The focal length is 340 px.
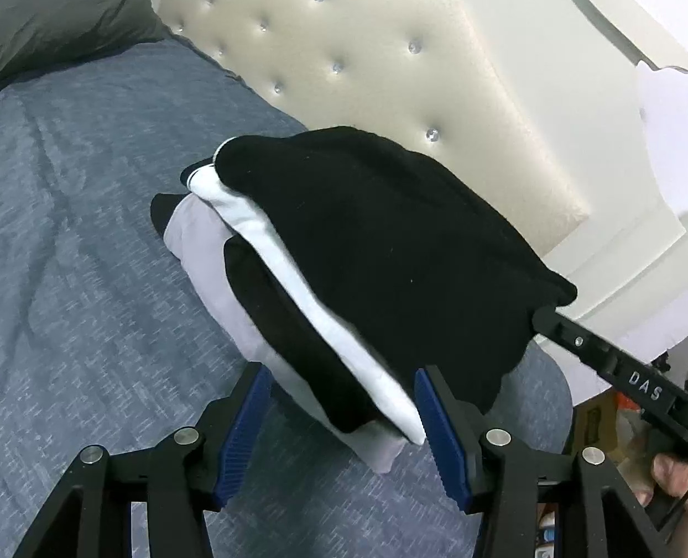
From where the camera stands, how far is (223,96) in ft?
1.80

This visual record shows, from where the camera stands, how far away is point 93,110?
1.349ft

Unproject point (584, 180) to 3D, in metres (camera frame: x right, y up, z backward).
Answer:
(0.345, 0.139, -0.379)

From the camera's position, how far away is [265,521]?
0.777 ft

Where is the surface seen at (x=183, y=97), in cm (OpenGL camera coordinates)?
(-29.7, 33.5, -51.0)

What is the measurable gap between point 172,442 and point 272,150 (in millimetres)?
250

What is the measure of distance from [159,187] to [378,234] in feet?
1.09

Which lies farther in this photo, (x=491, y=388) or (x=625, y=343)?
(x=625, y=343)

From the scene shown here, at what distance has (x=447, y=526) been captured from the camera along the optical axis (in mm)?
280

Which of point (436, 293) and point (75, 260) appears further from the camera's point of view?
point (75, 260)

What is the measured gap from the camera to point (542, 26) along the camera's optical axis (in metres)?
0.30

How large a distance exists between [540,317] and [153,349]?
332mm

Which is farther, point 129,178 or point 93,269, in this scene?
point 129,178

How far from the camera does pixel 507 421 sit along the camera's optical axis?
38.5cm

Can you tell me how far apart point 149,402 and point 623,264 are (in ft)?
2.09

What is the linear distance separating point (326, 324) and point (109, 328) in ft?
0.74

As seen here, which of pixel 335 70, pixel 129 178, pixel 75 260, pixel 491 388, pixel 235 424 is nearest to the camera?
pixel 235 424

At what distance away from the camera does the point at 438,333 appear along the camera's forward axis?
19.6cm

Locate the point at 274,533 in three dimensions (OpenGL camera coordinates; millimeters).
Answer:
(-61, -225, -232)

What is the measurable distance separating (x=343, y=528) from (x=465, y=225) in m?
0.30

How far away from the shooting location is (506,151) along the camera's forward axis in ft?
1.36

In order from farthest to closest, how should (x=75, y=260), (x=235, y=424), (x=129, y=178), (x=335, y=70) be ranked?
(x=335, y=70) > (x=129, y=178) > (x=75, y=260) > (x=235, y=424)

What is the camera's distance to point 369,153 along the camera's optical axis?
302mm
